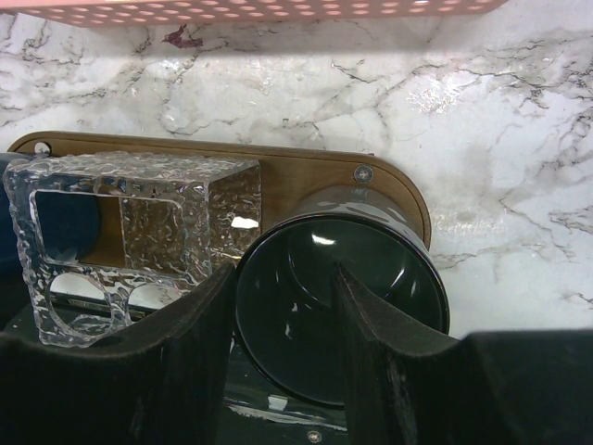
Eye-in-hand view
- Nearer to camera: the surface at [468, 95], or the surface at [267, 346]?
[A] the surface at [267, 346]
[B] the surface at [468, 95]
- [A] the surface at [267, 346]
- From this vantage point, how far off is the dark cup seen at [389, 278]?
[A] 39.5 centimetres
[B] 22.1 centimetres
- [B] 22.1 centimetres
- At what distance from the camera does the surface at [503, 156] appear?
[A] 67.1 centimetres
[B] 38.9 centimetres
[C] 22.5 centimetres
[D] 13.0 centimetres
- [C] 22.5 centimetres
